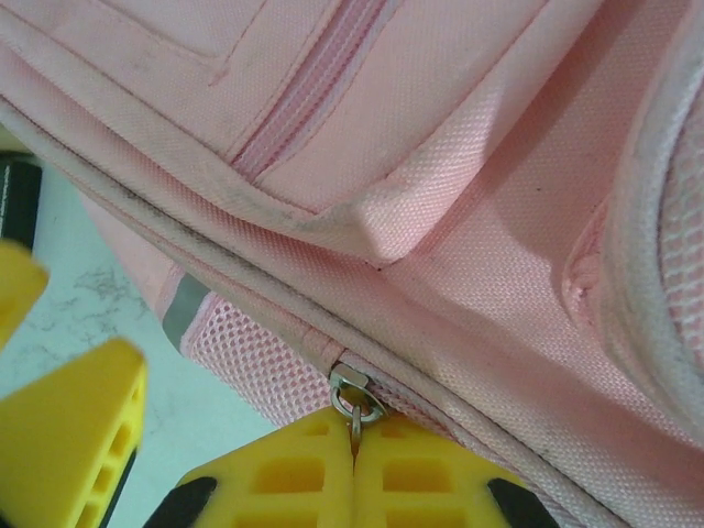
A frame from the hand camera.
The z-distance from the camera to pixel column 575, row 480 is 3 in.
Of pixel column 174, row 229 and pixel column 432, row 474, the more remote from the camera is pixel column 174, row 229.
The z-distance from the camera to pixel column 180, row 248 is 4 in.
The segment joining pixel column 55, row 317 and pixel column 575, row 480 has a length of 13 in.
